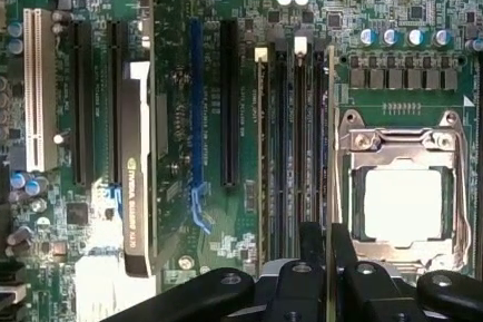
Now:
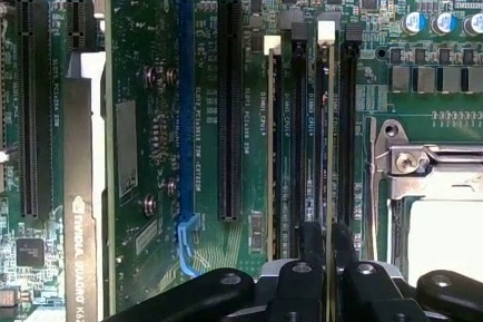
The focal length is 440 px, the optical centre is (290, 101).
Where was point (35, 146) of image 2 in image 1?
[82, 131]
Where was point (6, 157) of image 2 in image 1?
[61, 140]
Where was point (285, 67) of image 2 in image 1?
[271, 70]
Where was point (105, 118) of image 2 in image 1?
[150, 106]
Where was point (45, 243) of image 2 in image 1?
[88, 206]
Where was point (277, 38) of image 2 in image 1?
[265, 49]
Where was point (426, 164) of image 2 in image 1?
[378, 142]
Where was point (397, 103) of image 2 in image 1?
[356, 97]
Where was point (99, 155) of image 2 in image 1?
[145, 130]
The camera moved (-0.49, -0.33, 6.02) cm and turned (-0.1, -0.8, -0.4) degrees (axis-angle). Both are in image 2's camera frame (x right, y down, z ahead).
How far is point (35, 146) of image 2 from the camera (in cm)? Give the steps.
Same point in image 1: (82, 131)
Lens distortion: small
With the camera's turn undone = (82, 131) rotated by (0.1, 0.8, 0.4) degrees = (89, 129)
Shift in x = 89 − 35 = 54 px
Pixels from centre = 89 − 290 = -201 px
Depth = (focal length × move right − pixels from centre × move ahead) ÷ shift = (440 × (-0.49) − (-201) × 6.02) ÷ 54 = (-215.6 − (-1210.02)) ÷ 54 = 994.42 ÷ 54 = 18.4 cm
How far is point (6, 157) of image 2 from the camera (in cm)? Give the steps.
Same point in image 1: (61, 140)
Lens distortion: small
With the camera's turn undone = (61, 140) rotated by (0.1, 0.8, 0.4) degrees = (69, 137)
Shift in x = 69 − 6 = 63 px
Pixels from centre = 69 − 290 = -221 px
Depth = (focal length × move right − pixels from centre × move ahead) ÷ shift = (440 × (-0.49) − (-221) × 6.02) ÷ 63 = (-215.6 − (-1330.42)) ÷ 63 = 1114.82 ÷ 63 = 17.7 cm
